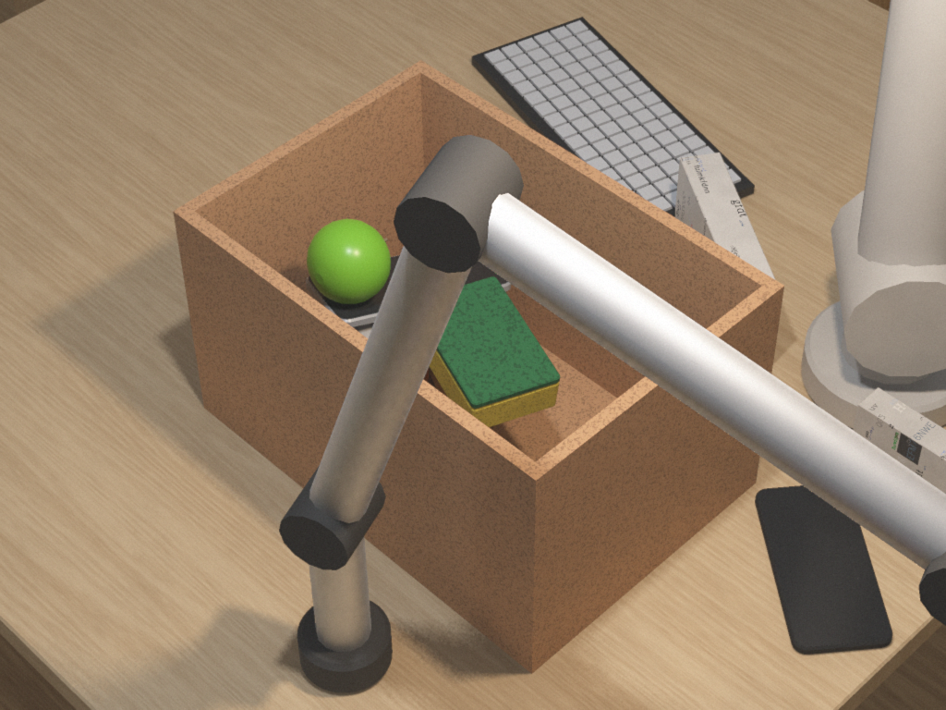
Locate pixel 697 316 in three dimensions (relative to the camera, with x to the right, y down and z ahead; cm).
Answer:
(17.1, -2.9, 150.2)

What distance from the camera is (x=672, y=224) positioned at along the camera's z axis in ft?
4.83

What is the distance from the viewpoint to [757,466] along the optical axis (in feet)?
5.14

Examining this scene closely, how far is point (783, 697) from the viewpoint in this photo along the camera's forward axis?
143.9 centimetres

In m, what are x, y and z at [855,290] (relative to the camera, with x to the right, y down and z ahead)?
(0.298, -0.050, 1.533)

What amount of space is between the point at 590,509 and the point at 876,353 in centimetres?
31.5

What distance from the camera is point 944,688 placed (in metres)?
2.42

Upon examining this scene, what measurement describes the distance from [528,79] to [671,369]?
91.1 centimetres

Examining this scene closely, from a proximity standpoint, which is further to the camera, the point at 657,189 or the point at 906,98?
the point at 657,189

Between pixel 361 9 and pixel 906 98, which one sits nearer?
pixel 906 98

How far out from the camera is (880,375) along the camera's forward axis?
1605 mm

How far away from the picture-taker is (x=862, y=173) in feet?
6.05

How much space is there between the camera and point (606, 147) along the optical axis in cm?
184.8

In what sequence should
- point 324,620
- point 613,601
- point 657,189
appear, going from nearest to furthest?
point 324,620 → point 613,601 → point 657,189

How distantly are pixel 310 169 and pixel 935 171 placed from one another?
1.586 ft

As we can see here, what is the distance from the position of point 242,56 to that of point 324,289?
541 mm

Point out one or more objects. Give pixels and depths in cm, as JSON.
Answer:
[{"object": "phone", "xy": [821, 573], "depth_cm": 150.8}, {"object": "keyboard", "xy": [599, 109], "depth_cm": 188.9}]

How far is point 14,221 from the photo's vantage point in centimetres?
180.9
